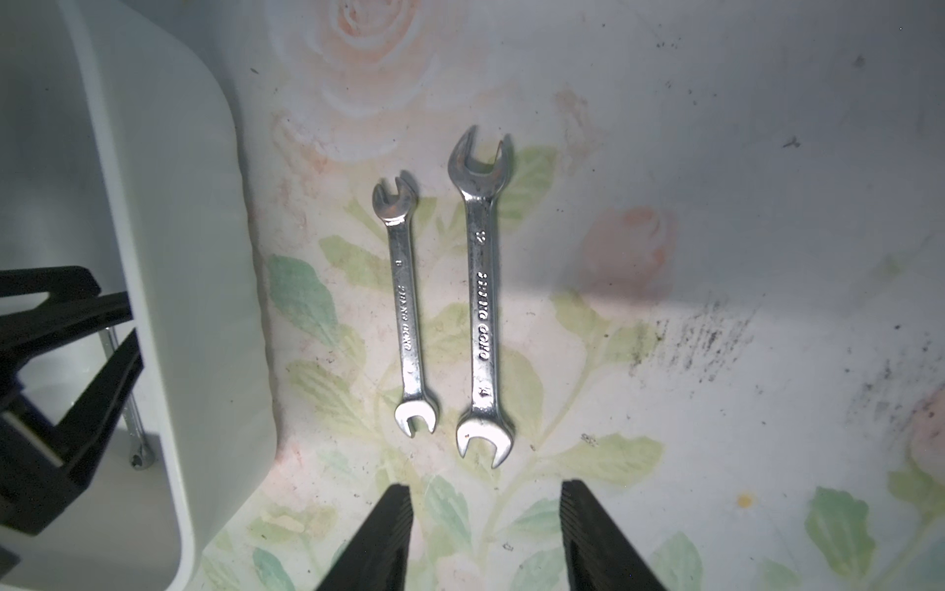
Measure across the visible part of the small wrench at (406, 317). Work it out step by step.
Physical span: about 10.6 cm
Edges: (394, 195), (417, 416)
Span in the image = sqrt((417 - 394)^2 + (416 - 195)^2) = 222 px
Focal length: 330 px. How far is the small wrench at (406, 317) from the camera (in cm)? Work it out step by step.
Depth = focal length * physical span / span in the image = 330 * 10.6 / 222 = 15.8 cm
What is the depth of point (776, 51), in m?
0.129
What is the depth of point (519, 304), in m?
0.162
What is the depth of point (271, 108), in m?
0.159
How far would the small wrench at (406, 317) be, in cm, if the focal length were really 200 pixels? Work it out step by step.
Depth = focal length * physical span / span in the image = 200 * 10.6 / 222 = 9.5 cm
